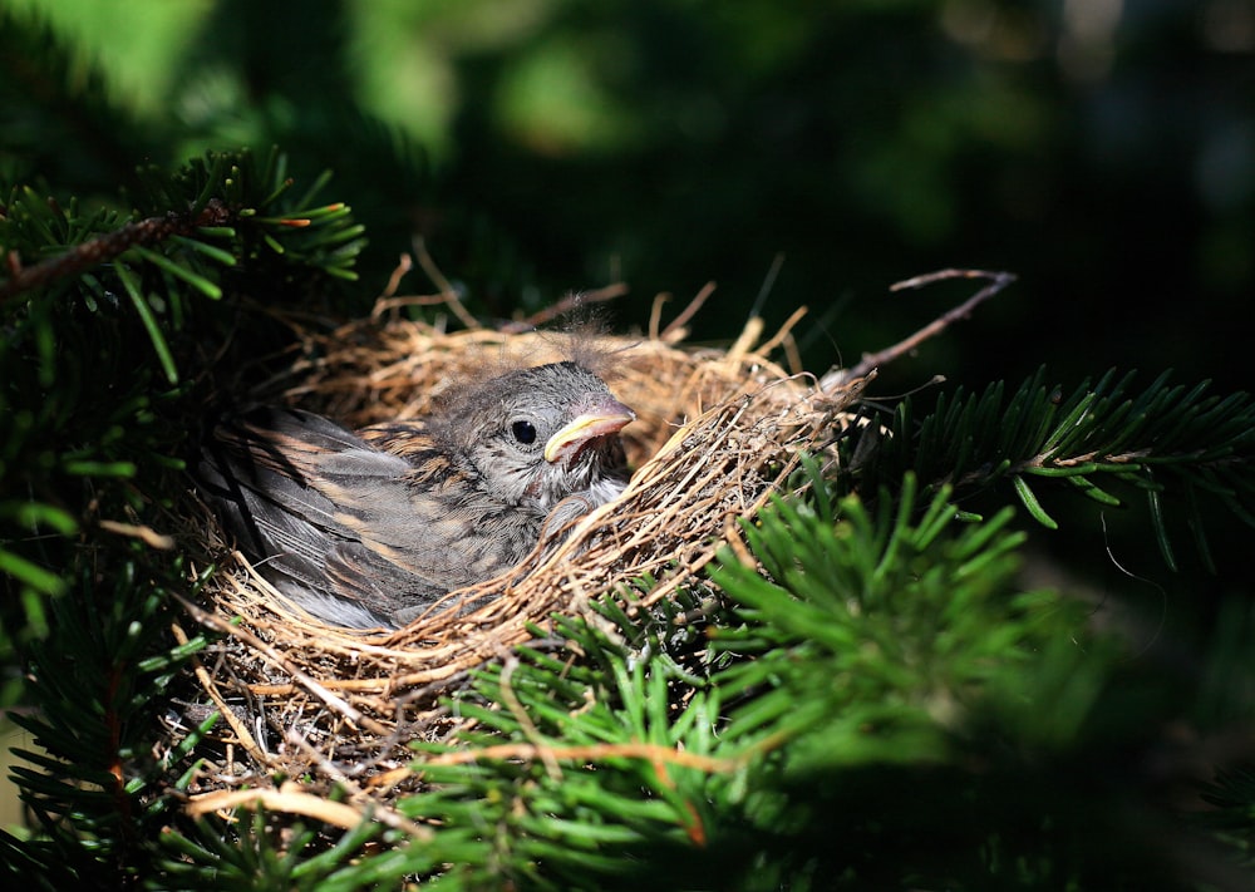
[request] Quick one: the bird nest at x=610, y=550 or the bird at x=413, y=489, which is farther out from the camera?
[reply] bird
[request] How far is the small stick at x=930, y=328 from me, looking through this camera, in centimeters? Number only.
[reply] 18.9
[request] Find the depth of pixel x=1167, y=175. Use centimeters. Number only.
[reply] 33.1
